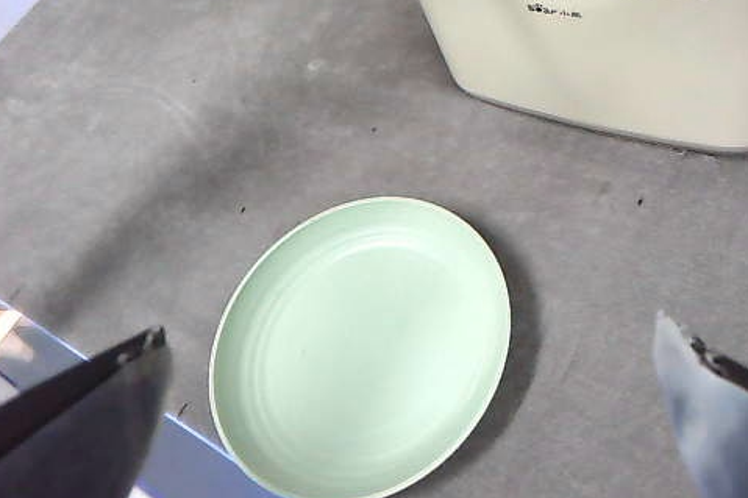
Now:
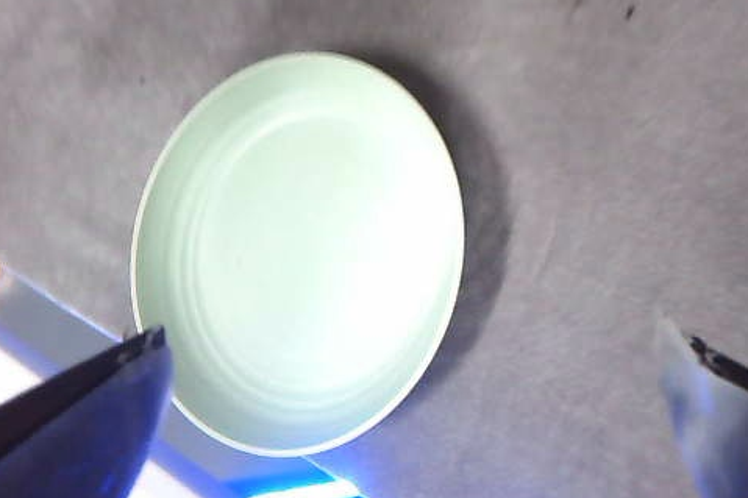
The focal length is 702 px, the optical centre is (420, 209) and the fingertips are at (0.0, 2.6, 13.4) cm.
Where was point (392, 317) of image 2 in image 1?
[437, 403]
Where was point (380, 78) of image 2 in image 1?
[450, 218]
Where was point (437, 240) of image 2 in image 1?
[484, 342]
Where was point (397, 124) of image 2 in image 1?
[460, 252]
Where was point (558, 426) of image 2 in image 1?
out of view
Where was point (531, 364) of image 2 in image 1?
[550, 449]
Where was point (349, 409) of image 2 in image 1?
[383, 476]
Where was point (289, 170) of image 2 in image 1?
[361, 284]
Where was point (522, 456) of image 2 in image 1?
out of view
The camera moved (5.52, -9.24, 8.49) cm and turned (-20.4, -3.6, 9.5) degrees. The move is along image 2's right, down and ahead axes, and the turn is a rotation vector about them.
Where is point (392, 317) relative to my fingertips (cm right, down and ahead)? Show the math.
In image 1: (437, 403)
Lens distortion: small
Corrected for the turn = (437, 403) rotated by (20.4, 3.6, -9.5) degrees = (491, 141)
Disparity in y = 141 - 317 = -176 px
Pixels from centre = 141 - 209 = -68 px
Depth = (focal length * move down - pixels from centre * move ahead) / disparity = (702 * (-9.24) - (-68) * 8.49) / (-176) = (-6486.48 - (-577.32)) / (-176) = -5909.16 / (-176) = 33.6 cm
Right of the camera = (x - centre x) * depth / focal length = (392 - 420) * 33.6 / 702 = -1.3 cm
Down from the camera = (y - centre y) * depth / focal length = (317 - 209) * 33.6 / 702 = 5.2 cm
Offset = (right, down, depth) - fingertips = (-1.3, 5.2, 33.6) - (0.0, 2.6, 13.4) = (-1.3, 2.6, 20.2) cm
If I closed now, would that point be between the fingertips? no
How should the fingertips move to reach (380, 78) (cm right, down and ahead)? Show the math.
In image 1: (450, 218)
Lens distortion: small
Corrected for the turn = (450, 218) rotated by (20.4, 3.6, -9.5) degrees = (477, -51)
Disparity in y = -51 - 78 = -129 px
Pixels from centre = -51 - 209 = -260 px
Depth = (focal length * move down - pixels from centre * move ahead) / disparity = (702 * (-9.24) - (-260) * 8.49) / (-129) = (-6486.48 - (-2207.4)) / (-129) = -4279.08 / (-129) = 33.2 cm
Right of the camera = (x - centre x) * depth / focal length = (380 - 420) * 33.2 / 702 = -1.9 cm
Down from the camera = (y - centre y) * depth / focal length = (78 - 209) * 33.2 / 702 = -6.2 cm
Offset = (right, down, depth) - fingertips = (-1.9, -6.2, 33.2) - (0.0, 2.6, 13.4) = (-1.9, -8.8, 19.8) cm
If I closed now, would that point be between the fingertips? no
